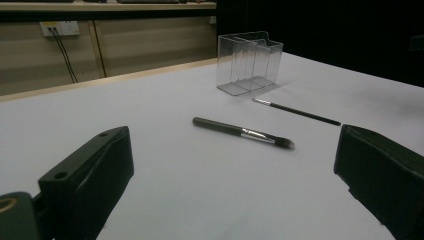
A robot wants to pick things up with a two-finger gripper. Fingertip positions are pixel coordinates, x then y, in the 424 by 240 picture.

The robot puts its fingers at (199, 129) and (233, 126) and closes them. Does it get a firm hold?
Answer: No

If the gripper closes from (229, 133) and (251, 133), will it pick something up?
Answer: No

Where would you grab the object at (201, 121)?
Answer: [[220, 137], [225, 121]]

